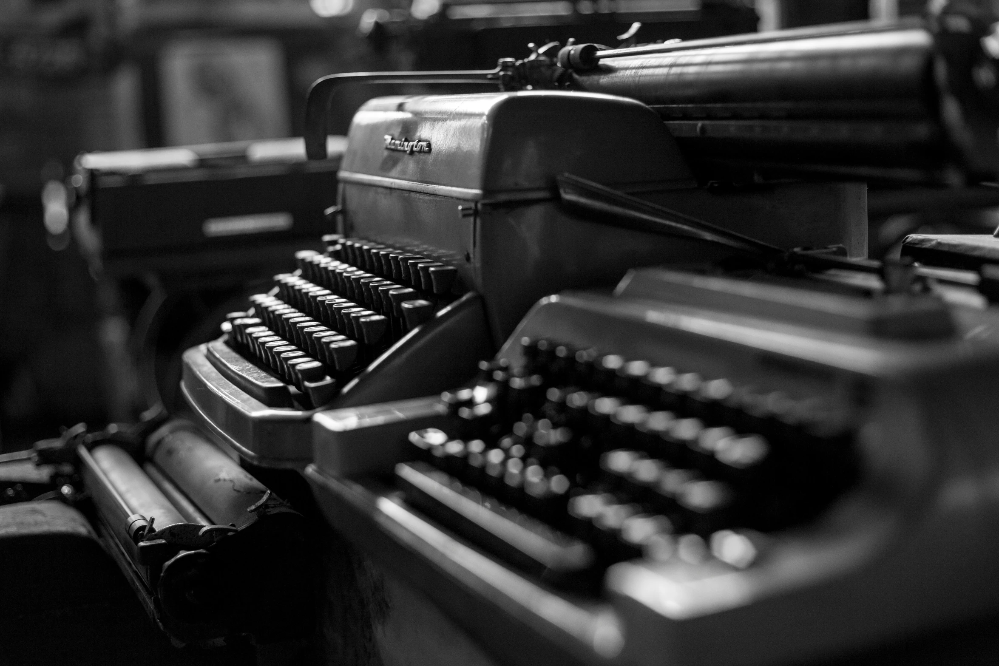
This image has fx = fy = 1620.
If I'm looking through this camera, how far away is the typewriter keyboard seen at (623, 462) in millimetres?
677 millimetres.
If I'm looking through this camera, how far away is the vintage typewriter seen at (446, 256) in millimetres?
951 millimetres.
If I'm looking through this camera, how far away is the space bar seen at (494, 522) in millimetres?
702 millimetres.
If I'm looking through this camera, how far away is the point at (542, 517) in millimetres?
695 millimetres.
If I'm looking through this camera, how far away is the point at (19, 538) in millimetres?
1047 millimetres.
